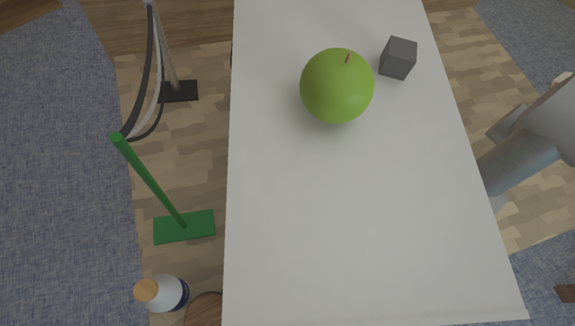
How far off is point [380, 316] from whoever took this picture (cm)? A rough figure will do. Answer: About 22 centimetres.
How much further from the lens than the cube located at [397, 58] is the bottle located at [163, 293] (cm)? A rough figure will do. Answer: About 19 centimetres.
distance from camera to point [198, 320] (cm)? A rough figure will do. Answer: About 51 centimetres.
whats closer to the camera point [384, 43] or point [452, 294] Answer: Point [452, 294].
